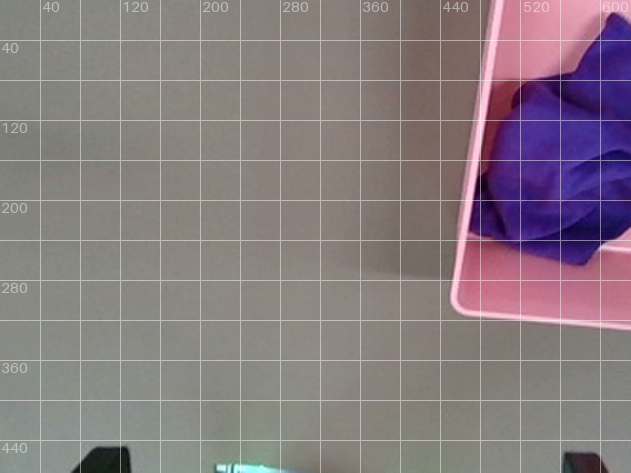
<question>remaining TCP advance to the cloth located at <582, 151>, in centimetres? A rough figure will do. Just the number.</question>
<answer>34</answer>
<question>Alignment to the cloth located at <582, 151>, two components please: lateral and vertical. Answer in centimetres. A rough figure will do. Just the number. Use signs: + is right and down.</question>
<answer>(+14, -5)</answer>
